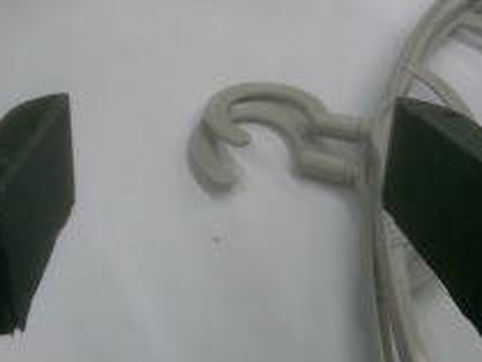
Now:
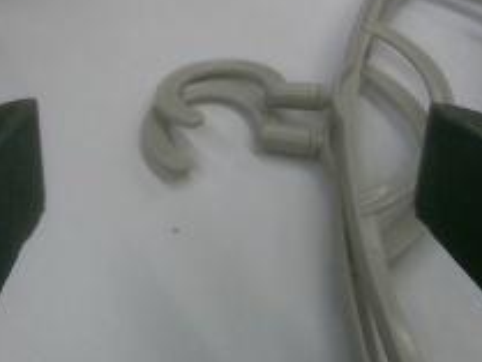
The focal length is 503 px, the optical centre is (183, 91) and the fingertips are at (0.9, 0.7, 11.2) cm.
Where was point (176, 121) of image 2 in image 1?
[223, 137]
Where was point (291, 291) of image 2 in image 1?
[319, 308]
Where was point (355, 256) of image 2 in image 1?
[382, 282]
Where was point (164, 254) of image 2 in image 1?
[206, 261]
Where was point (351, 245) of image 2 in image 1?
[379, 272]
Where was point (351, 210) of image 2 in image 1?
[381, 240]
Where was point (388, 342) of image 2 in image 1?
out of view
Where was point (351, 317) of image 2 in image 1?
[374, 339]
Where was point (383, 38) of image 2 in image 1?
[422, 79]
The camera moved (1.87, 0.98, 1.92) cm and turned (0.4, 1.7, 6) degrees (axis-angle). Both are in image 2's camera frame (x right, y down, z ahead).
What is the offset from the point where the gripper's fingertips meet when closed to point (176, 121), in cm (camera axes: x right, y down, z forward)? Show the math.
In image 1: (223, 137)
Lens distortion: small
With the camera's turn undone = (223, 137) rotated by (-0.4, -1.7, -6) degrees = (213, 137)
Disparity in x = 213 - 176 = 37 px
Pixels from centre = 213 - 183 = 30 px
Depth = (focal length * move right - pixels from centre * move ahead) / disparity = (503 * 1.87 - 30 * 1.92) / 37 = (940.61 - 57.6) / 37 = 883.01 / 37 = 23.9 cm
Right of the camera = (x - centre x) * depth / focal length = (176 - 183) * 23.9 / 503 = -0.3 cm
Down from the camera = (y - centre y) * depth / focal length = (121 - 91) * 23.9 / 503 = 1.4 cm
Offset = (right, down, depth) - fingertips = (-0.3, 1.4, 23.9) - (0.9, 0.7, 11.2) = (-1.2, 0.7, 12.7) cm
Between the fingers? no
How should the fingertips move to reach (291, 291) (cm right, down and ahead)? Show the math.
In image 1: (319, 308)
Lens distortion: small
With the camera's turn undone = (319, 308) rotated by (-0.4, -1.7, -6) degrees = (325, 296)
Disparity in x = 325 - 291 = 34 px
Pixels from centre = 325 - 183 = 142 px
Depth = (focal length * move right - pixels from centre * move ahead) / disparity = (503 * 1.87 - 142 * 1.92) / 34 = (940.61 - 272.64) / 34 = 667.97 / 34 = 19.6 cm
Right of the camera = (x - centre x) * depth / focal length = (291 - 183) * 19.6 / 503 = 4.2 cm
Down from the camera = (y - centre y) * depth / focal length = (291 - 91) * 19.6 / 503 = 7.8 cm
Offset = (right, down, depth) - fingertips = (4.2, 7.8, 19.6) - (0.9, 0.7, 11.2) = (3.3, 7.1, 8.4) cm
Between the fingers? no
